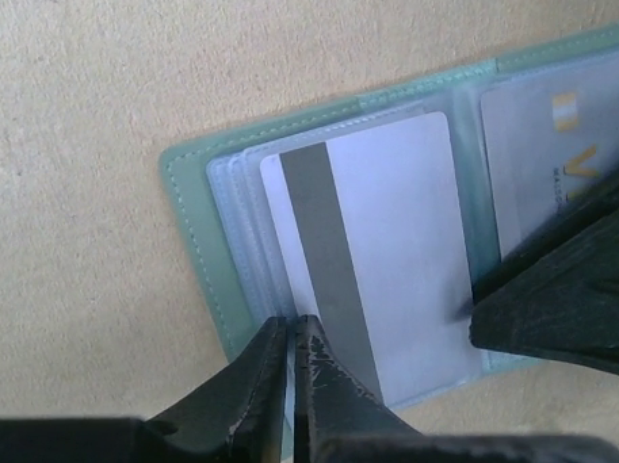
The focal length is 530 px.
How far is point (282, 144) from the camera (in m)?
0.148
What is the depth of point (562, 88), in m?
0.163
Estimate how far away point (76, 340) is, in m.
0.152
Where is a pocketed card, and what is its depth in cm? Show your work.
Location: (363, 202)
Opposite edges: (291, 290), (463, 246)
Span in pixels = sqrt((463 - 291)**2 + (290 - 246)**2) = 178 px
Physical span ~ 5.5 cm
Distance from the camera = focal length * physical span / span in pixels = 530 * 5.5 / 178 = 16.4 cm
